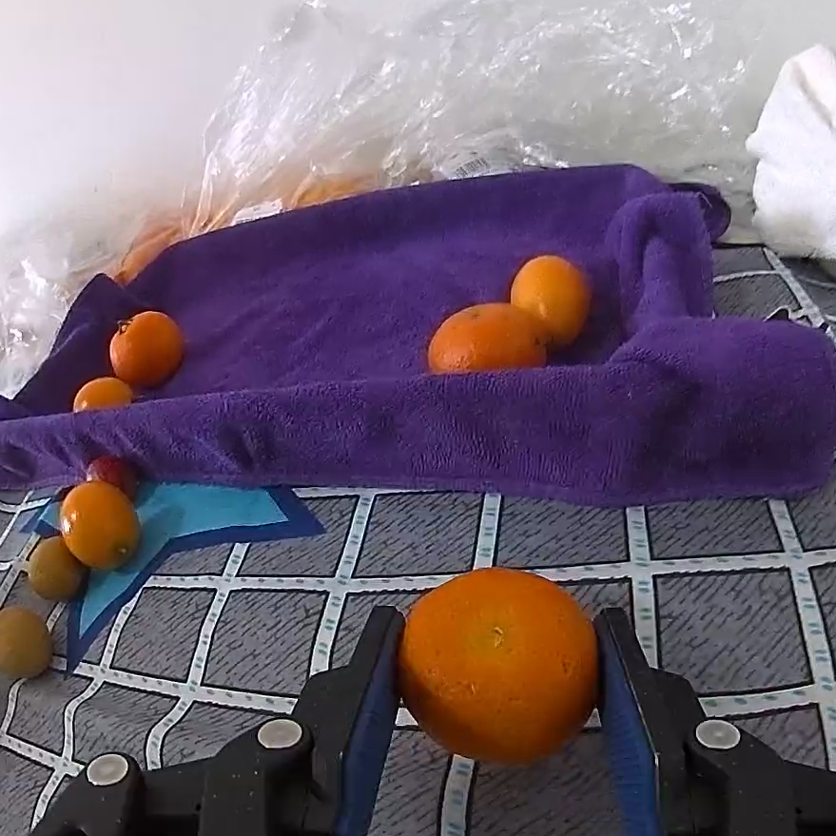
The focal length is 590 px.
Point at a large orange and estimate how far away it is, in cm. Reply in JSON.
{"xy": [499, 652], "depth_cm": 9.8}
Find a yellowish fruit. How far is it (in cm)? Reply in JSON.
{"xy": [19, 640], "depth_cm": 14.7}
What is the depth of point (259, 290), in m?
0.33
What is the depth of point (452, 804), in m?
0.12
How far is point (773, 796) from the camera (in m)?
0.06
